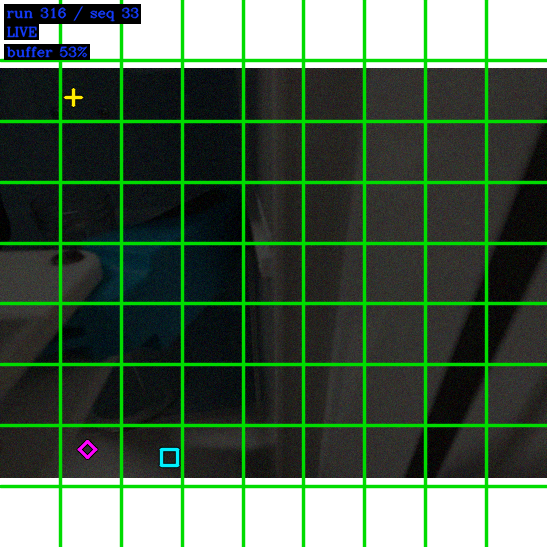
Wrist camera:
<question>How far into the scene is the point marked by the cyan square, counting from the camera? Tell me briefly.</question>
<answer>About 0.217 m from the camera.</answer>
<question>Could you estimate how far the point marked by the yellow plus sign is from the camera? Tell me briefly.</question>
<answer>Depth: 0.242 m.</answer>
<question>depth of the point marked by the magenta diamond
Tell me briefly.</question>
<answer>About 0.222 m from the camera.</answer>
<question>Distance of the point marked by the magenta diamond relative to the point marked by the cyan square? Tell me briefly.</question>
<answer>Estimated: 0.050 m.</answer>
